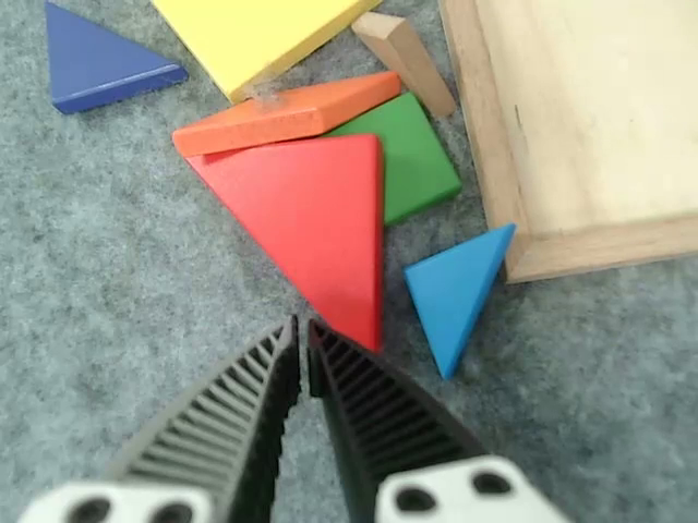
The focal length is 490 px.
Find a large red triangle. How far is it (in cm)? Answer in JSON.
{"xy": [311, 223], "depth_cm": 14.5}
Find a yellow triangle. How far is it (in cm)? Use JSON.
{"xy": [256, 33], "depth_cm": 16.9}
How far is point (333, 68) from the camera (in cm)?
16.7
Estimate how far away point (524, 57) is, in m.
0.16
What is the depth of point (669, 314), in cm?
14.1
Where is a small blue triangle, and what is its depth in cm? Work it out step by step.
Pixel: (458, 295)
Endpoints: (405, 269), (485, 304)
Size in pixels = sqrt((485 - 405)^2 + (304 - 269)^2) = 87 px
Actual size ≈ 2.4 cm
Depth = focal length * actual size / size in pixels = 490 * 2.4 / 87 = 13.5 cm
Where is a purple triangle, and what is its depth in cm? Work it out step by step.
Pixel: (99, 60)
Endpoints: (82, 110), (118, 35)
Size in pixels = sqrt((118 - 82)^2 + (110 - 35)^2) = 83 px
Actual size ≈ 2.8 cm
Depth = focal length * actual size / size in pixels = 490 * 2.8 / 83 = 16.5 cm
